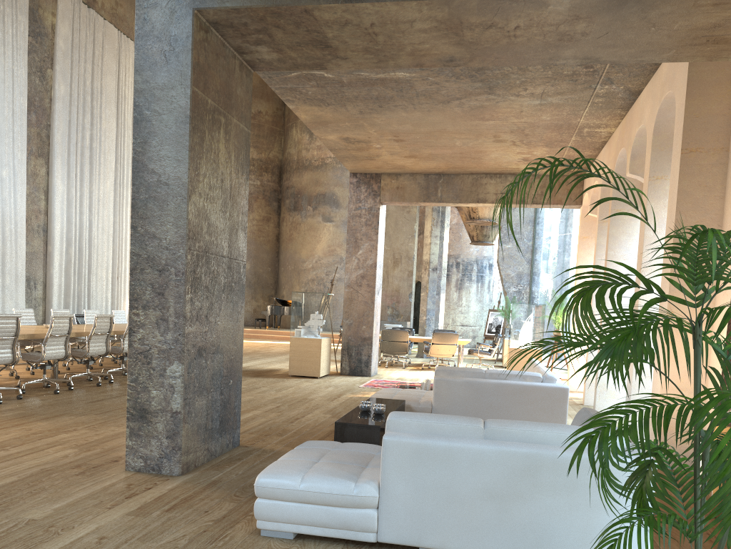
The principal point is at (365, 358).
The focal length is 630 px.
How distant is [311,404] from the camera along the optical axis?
8292 millimetres

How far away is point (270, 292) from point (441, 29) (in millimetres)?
23892

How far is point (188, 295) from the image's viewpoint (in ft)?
14.7

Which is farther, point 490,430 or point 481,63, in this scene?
point 481,63

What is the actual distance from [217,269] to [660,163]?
4.63 m

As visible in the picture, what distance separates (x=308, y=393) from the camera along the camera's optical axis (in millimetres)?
9314

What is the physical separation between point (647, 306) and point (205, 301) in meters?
3.42

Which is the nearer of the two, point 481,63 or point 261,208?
point 481,63

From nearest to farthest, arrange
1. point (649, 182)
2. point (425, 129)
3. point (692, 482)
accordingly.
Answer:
point (692, 482), point (649, 182), point (425, 129)

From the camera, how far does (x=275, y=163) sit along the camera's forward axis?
27396 mm

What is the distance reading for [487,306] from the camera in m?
25.0

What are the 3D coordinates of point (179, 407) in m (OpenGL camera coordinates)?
(-1.34, -0.35, -4.52)

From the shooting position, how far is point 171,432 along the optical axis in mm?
4544

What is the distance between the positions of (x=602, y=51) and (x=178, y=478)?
4.40 m

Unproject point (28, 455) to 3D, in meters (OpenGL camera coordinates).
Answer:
(-2.64, -0.75, -4.92)

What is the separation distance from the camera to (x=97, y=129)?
16.8 m

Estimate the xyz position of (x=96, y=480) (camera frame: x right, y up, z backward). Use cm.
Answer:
(-186, -84, -434)

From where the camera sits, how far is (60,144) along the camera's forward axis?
50.6 ft

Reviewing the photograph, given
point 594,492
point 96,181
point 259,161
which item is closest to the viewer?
point 594,492

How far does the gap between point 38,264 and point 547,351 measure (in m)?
15.4

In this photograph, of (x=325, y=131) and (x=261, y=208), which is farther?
(x=261, y=208)

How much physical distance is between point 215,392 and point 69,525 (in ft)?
5.79

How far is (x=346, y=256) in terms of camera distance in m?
12.0
